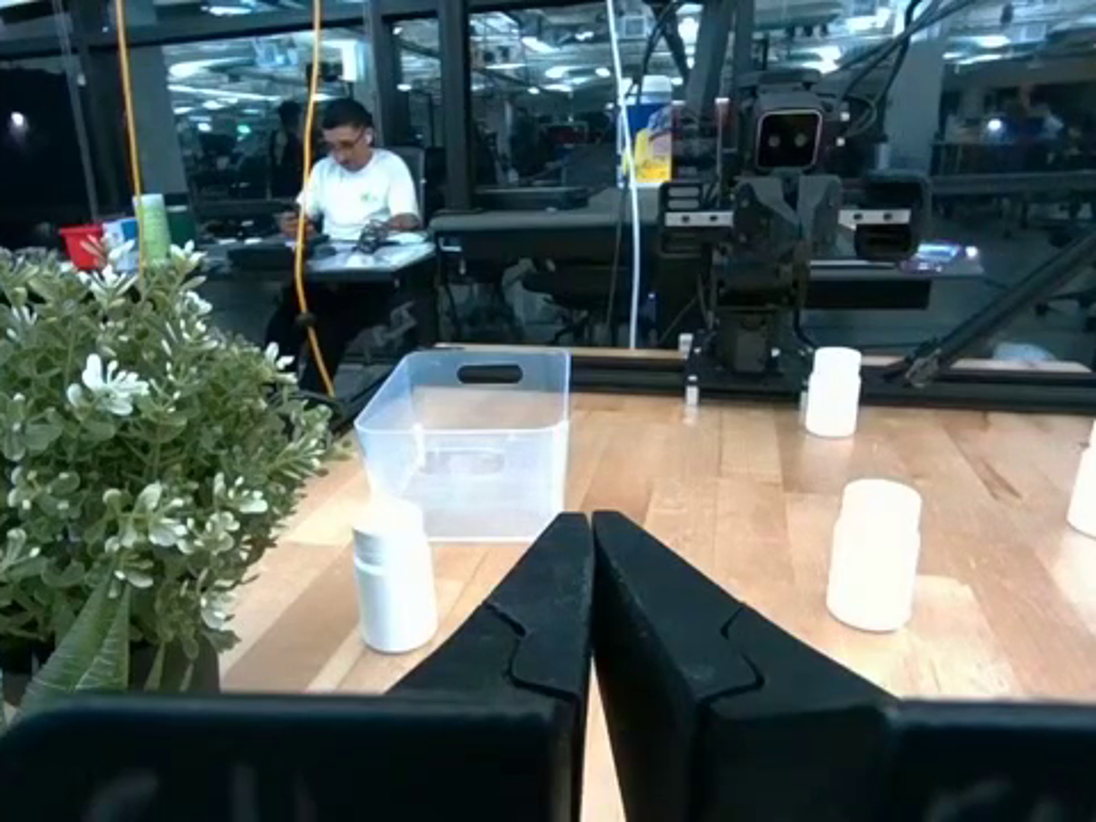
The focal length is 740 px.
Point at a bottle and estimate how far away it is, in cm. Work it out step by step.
Location: (832, 400)
Edge pixels: (831, 348), (831, 437)
Size in pixels = 437 − 348 = 89 px
Real size ≈ 7.6 cm
Distance = focal length × real size / size in pixels = 740 × 7.6 / 89 = 63.2 cm
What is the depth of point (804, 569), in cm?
44.1
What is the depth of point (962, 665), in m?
0.353
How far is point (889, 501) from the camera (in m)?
0.367
